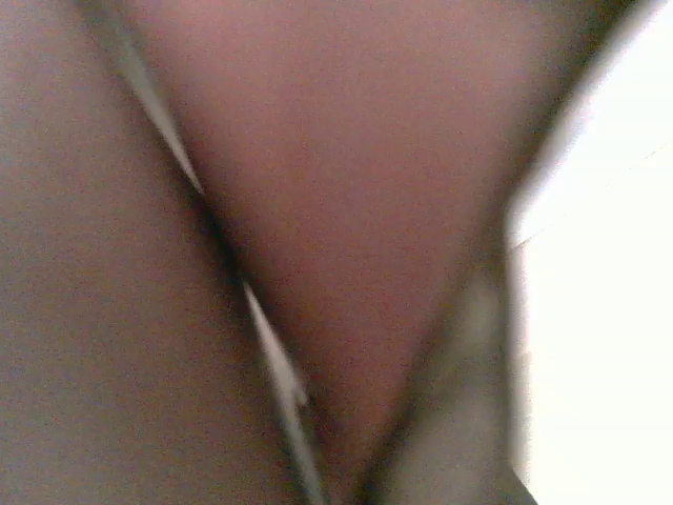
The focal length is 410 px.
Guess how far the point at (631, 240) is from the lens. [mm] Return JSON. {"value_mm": 609}
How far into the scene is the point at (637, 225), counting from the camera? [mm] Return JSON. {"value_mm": 605}
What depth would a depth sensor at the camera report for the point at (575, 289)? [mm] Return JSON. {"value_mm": 548}
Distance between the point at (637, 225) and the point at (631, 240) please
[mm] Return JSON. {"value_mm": 23}
